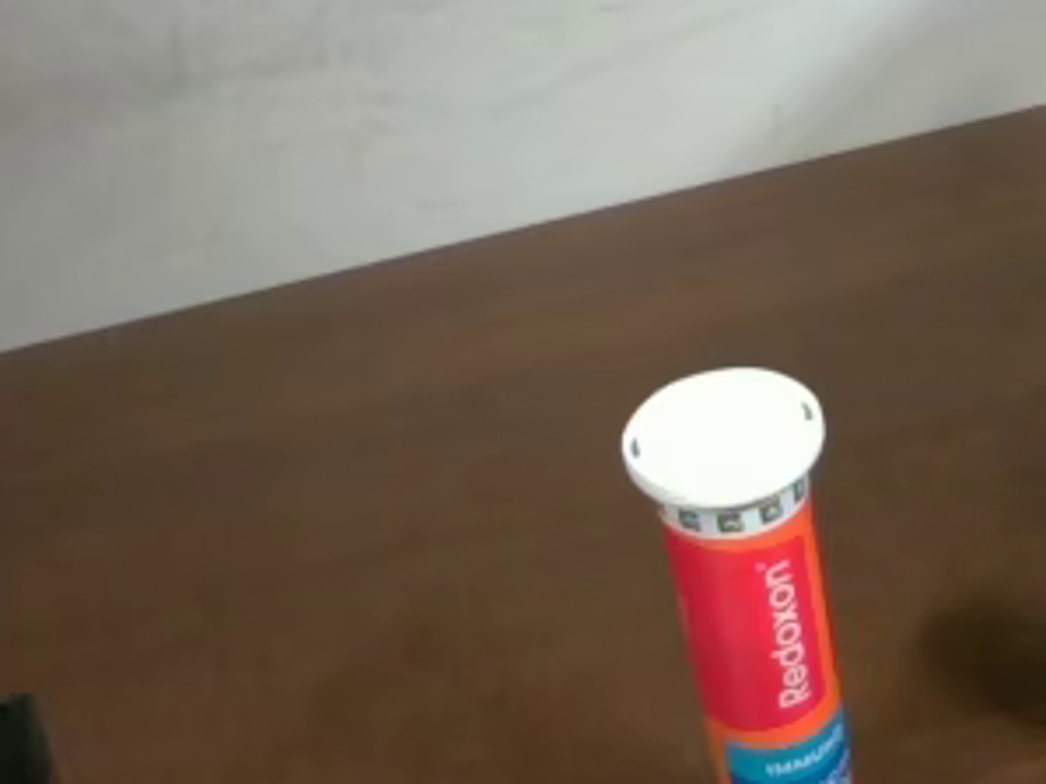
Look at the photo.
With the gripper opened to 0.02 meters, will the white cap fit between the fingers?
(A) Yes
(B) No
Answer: B
